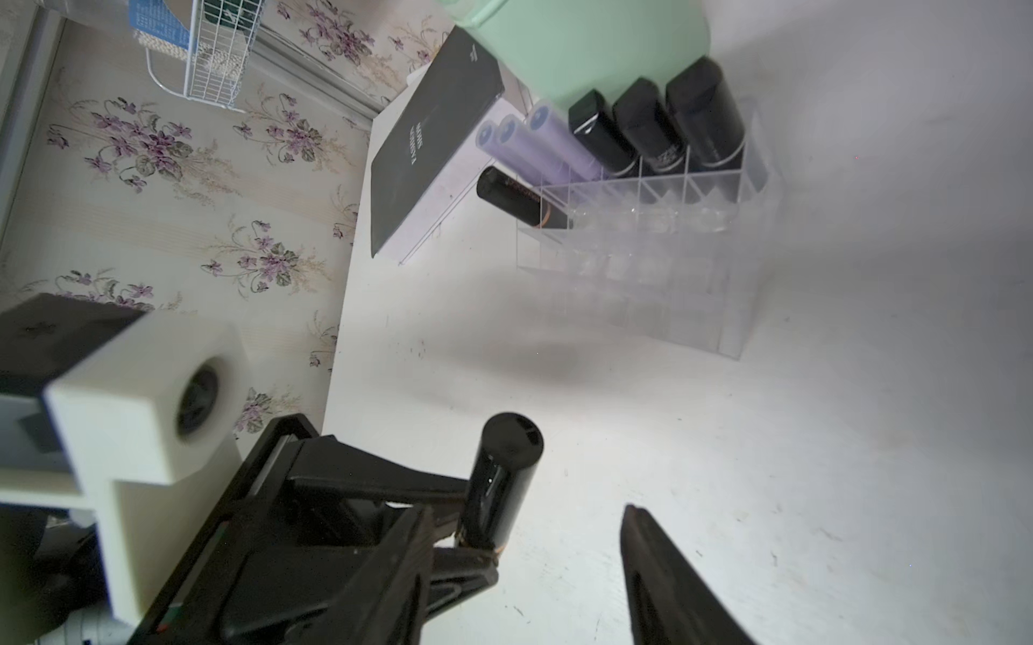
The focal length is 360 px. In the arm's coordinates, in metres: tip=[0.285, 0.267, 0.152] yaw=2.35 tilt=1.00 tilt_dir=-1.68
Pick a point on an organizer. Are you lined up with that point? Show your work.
Organizer: pixel (651, 265)
Spot straight below the gripper: (711, 472)
Gap right in the image: about -0.022 m
Gap up in the image: about 0.117 m
Image right, in the arm's axes = (cos(yaw), sin(yaw)) = (cos(2.35), sin(2.35)) = (-0.703, 0.711)
Image up, in the arm's axes = (-sin(yaw), cos(yaw)) = (-0.711, -0.703)
Move = gap right * image right + gap up * image up = -0.022 * (-0.703, 0.711) + 0.117 * (-0.711, -0.703) = (-0.068, -0.098) m
Goal = tip + move = (0.285, 0.267) + (-0.068, -0.098) = (0.217, 0.169) m
Length of the move = sqrt((-0.068)^2 + (-0.098)^2) = 0.119 m
Lined up (within 0.02 m)? 0.119 >= 0.02, so no
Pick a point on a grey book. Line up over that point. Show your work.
Grey book: pixel (428, 162)
Spot straight below the gripper: (711, 472)
Gap right in the image: about -0.249 m
Gap up in the image: about 0.283 m
Image right, in the arm's axes = (cos(yaw), sin(yaw)) = (cos(2.35), sin(2.35)) = (-0.703, 0.711)
Image up, in the arm's axes = (-sin(yaw), cos(yaw)) = (-0.711, -0.703)
Move = gap right * image right + gap up * image up = -0.249 * (-0.703, 0.711) + 0.283 * (-0.711, -0.703) = (-0.026, -0.376) m
Goal = tip + move = (0.285, 0.267) + (-0.026, -0.376) = (0.259, -0.109) m
Length of the move = sqrt((-0.026)^2 + (-0.376)^2) = 0.377 m
Lined up before moving (within 0.02 m)? 0.377 >= 0.02, so no
